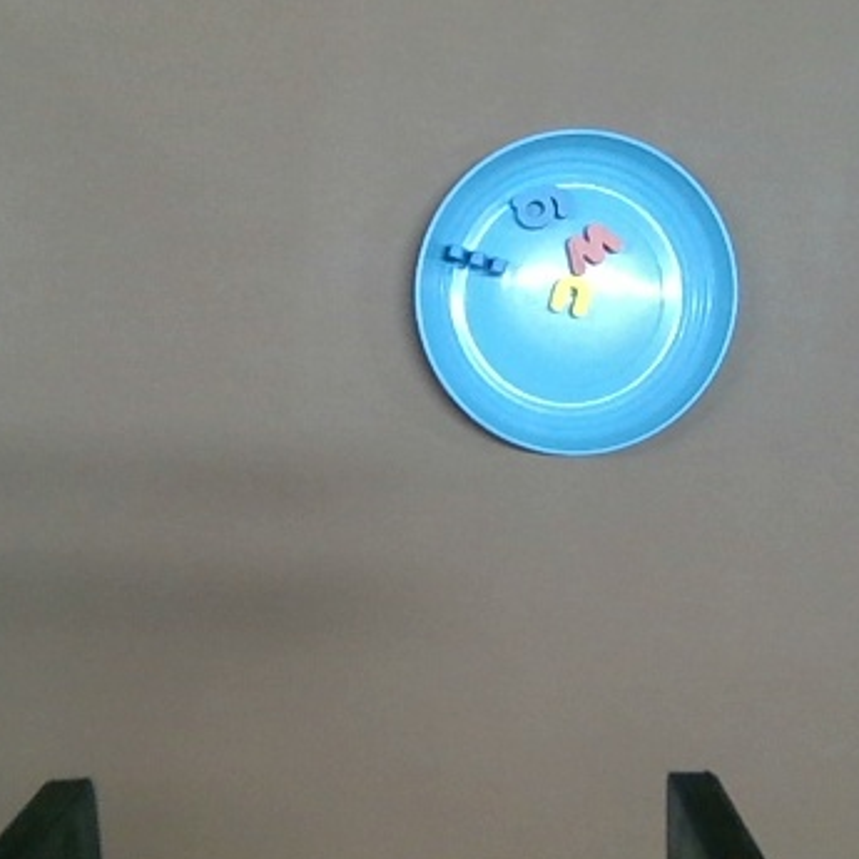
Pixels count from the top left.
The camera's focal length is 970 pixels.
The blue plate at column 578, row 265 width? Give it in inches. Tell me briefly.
Around 7.7 inches across.
